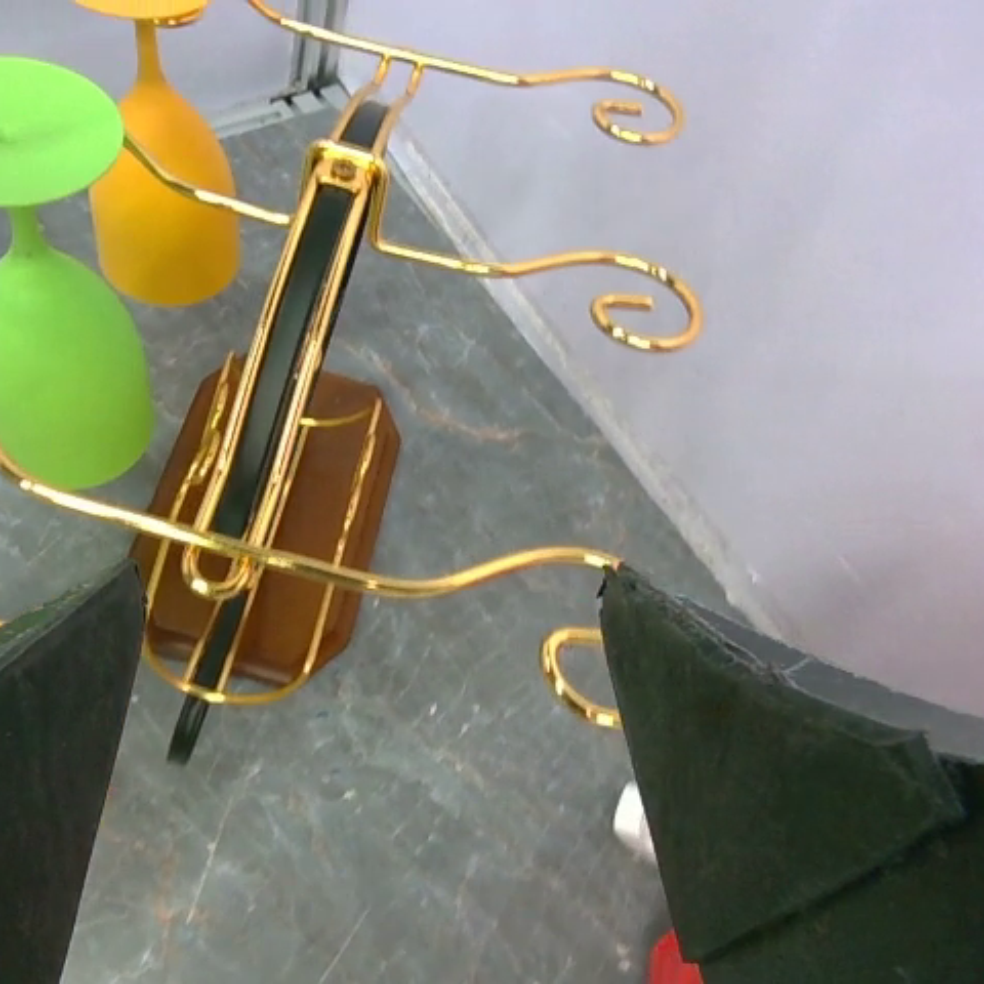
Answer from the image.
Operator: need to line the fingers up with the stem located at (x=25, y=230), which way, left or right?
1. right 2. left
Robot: 2.
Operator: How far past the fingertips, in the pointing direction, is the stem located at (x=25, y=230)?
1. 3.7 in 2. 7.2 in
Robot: 2.
